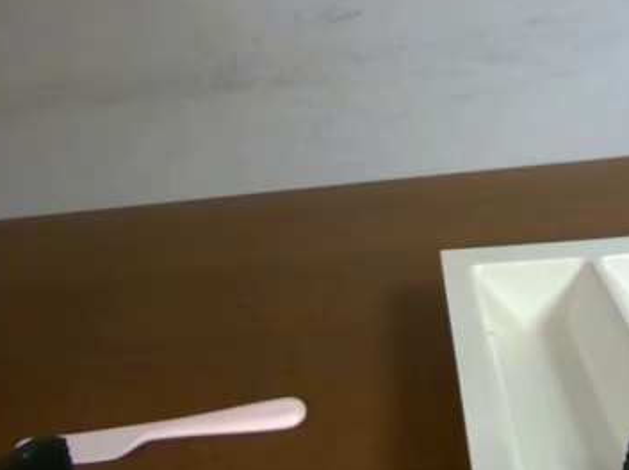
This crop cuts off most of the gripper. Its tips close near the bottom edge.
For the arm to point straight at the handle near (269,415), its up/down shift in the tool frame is 0.154 m down.
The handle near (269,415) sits 0.248 m from the gripper's fingertips.
